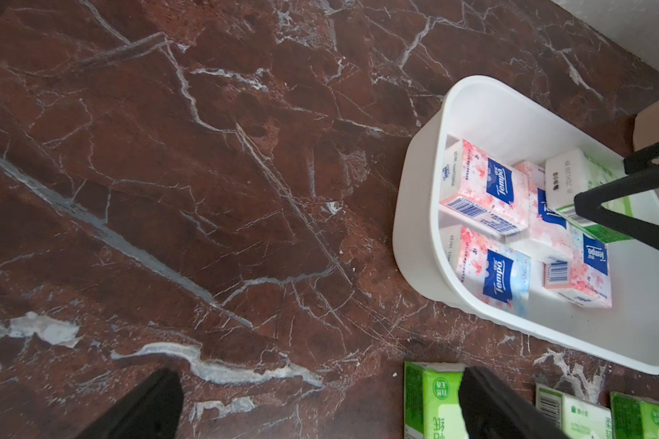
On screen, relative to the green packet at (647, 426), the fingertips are higher.
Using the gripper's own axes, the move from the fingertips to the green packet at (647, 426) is 28.1 centimeters to the right, 17.8 centimeters down and 8.6 centimeters forward.
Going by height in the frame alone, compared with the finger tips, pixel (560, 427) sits lower.
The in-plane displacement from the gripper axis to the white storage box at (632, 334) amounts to 26.0 centimeters to the right and 10.5 centimeters down.
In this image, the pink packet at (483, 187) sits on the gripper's right.
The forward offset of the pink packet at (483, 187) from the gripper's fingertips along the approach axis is 16.1 centimeters.
